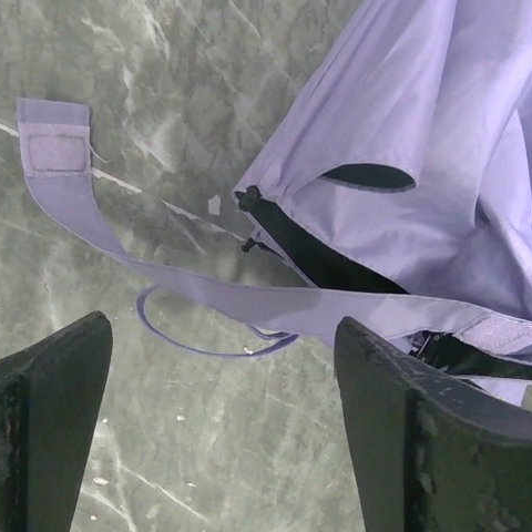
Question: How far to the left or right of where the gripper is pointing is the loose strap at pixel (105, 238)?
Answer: left by 5.4 centimeters

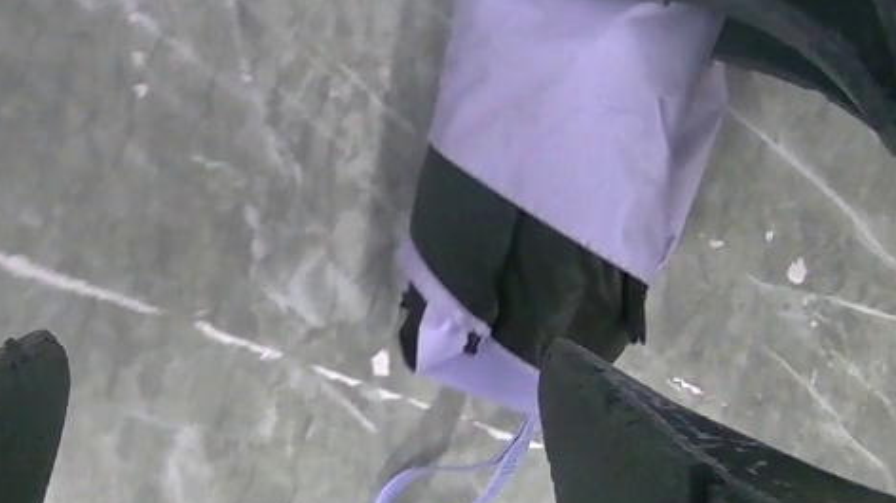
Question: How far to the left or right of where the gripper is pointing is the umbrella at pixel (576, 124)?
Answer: right by 6.7 centimeters

